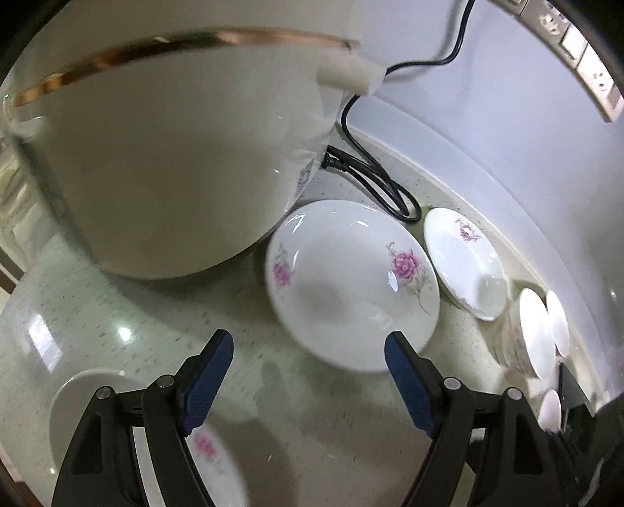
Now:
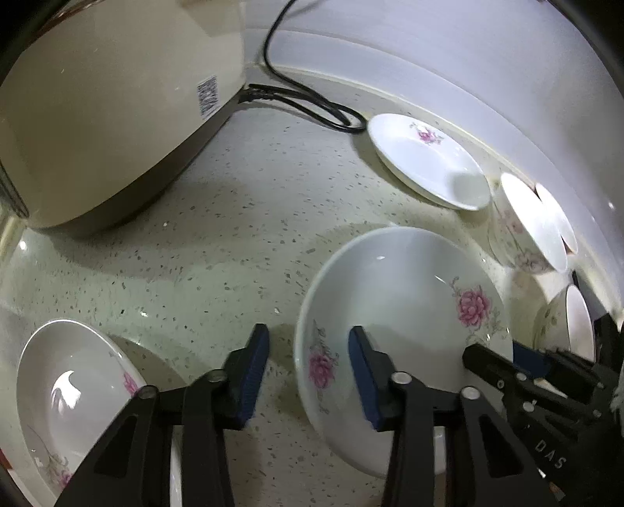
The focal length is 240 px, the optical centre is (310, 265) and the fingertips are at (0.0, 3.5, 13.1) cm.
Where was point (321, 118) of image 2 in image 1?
[381, 199]
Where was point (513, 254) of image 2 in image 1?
[510, 361]
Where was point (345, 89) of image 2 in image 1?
[409, 173]
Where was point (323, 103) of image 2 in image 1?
[386, 186]
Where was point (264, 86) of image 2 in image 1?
[338, 152]
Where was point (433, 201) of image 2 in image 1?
[460, 306]
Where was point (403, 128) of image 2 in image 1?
[450, 223]
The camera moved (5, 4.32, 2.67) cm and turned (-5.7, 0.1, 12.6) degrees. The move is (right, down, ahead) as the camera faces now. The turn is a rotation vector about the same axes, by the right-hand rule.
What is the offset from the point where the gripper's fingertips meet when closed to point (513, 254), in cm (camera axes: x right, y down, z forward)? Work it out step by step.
Same point in image 1: (510, 361)
Lens distortion: too large to triangulate
Depth by eye ≈ 14.8 cm
Right of the camera ≈ 17.1 cm
Down from the camera ≈ -1.0 cm
From the fingertips = (right, down, depth) − fingertips = (17.1, -1.0, 14.8) − (0.0, 3.5, 13.1) = (17.1, -4.5, 1.7) cm
Is that point where the fingertips would close? no
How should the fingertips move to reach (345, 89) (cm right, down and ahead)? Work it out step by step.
Same point in image 1: (409, 173)
Lens distortion: significant, but it mostly cancels in the depth
Without the rotation = (409, 173) rotated by (5.7, -0.1, -12.6) degrees = (387, 124)
Parallax in x = 387 − 345 = 42 px
Pixels from centre = 387 − 310 = 77 px
Depth = (focal length × move right − pixels from centre × move ahead) ÷ parallax = (240 × 5 − 77 × 2.67) ÷ 42 = (1200 − 205.59) ÷ 42 = 994.41 ÷ 42 = 23.7 cm
Right of the camera ≈ 4.3 cm
Down from the camera ≈ -21.9 cm
From the fingertips = (right, down, depth) − fingertips = (4.3, -21.9, 23.7) − (0.0, 3.5, 13.1) = (4.3, -25.4, 10.6) cm
Is that point where the fingertips would close? no
